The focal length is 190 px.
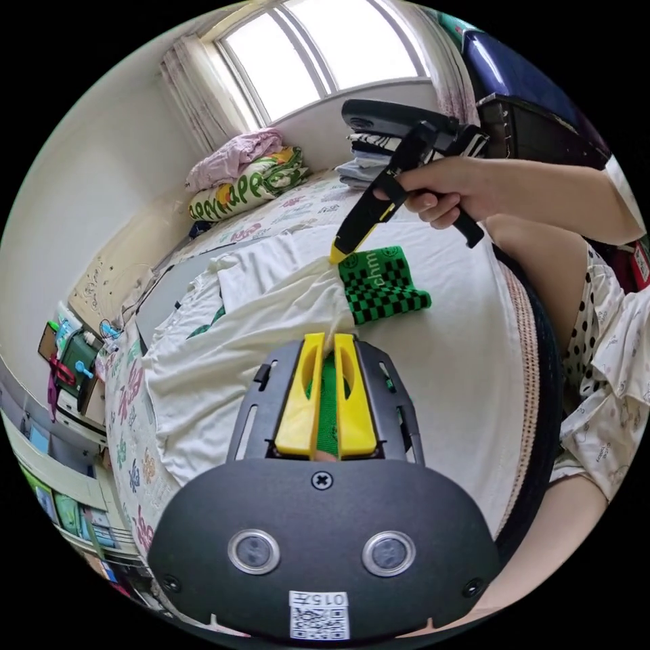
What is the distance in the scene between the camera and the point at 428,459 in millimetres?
155

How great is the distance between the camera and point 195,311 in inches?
20.83

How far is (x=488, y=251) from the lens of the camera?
28.1cm

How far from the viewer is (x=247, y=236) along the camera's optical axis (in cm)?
82.9

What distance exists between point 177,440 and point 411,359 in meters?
0.45

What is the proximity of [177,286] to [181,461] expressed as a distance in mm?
931

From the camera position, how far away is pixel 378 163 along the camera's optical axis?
2.024ft

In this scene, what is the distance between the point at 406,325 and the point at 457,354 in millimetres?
77

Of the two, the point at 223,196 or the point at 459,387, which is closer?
the point at 459,387

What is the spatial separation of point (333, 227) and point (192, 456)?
25.02 inches

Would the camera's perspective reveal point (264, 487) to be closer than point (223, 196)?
Yes

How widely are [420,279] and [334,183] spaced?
47.52 inches

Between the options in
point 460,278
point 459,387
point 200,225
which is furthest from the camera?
point 200,225

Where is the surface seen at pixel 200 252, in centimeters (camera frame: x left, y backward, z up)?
(93.1, -113.1, 57.8)

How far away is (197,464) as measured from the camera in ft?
0.77

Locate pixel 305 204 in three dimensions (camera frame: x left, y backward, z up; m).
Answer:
(0.120, -0.862, 0.667)

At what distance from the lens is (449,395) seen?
0.18 metres

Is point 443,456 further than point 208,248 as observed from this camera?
No

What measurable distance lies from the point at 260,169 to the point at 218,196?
1.833 feet

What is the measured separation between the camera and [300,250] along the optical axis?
1.540 ft

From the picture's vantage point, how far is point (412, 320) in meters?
0.24

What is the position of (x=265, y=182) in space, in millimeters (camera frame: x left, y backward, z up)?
(520, -1238, 1234)

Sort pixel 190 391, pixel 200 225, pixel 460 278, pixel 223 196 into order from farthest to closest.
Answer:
pixel 200 225 → pixel 223 196 → pixel 190 391 → pixel 460 278
